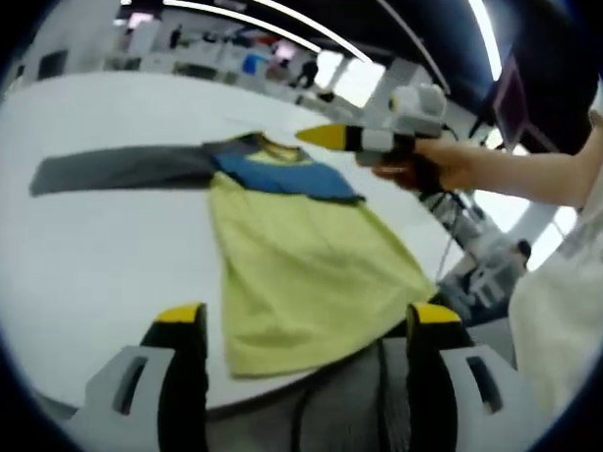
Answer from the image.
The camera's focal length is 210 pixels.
Which is at a greater distance from the camera, the spot at pixel (x=476, y=278) or the garment seen at (x=298, y=263)? The spot at pixel (x=476, y=278).
how far away is the spot at pixel (x=167, y=80) from the camera in this shot
(Unit: centimeters) Approximately 58.1 centimeters.
Where along the depth axis is the spot at pixel (x=305, y=179), counting from the camera (centimeters)? Approximately 39.6 centimeters.
Find the real distance, not the image one, between the spot at pixel (x=476, y=278) and the spot at pixel (x=178, y=227). (Unit: centimeters) Approximately 224.4 centimeters.
Hey, which is nearer the camera, the spot at pixel (x=178, y=227) or the spot at pixel (x=355, y=374)? The spot at pixel (x=355, y=374).
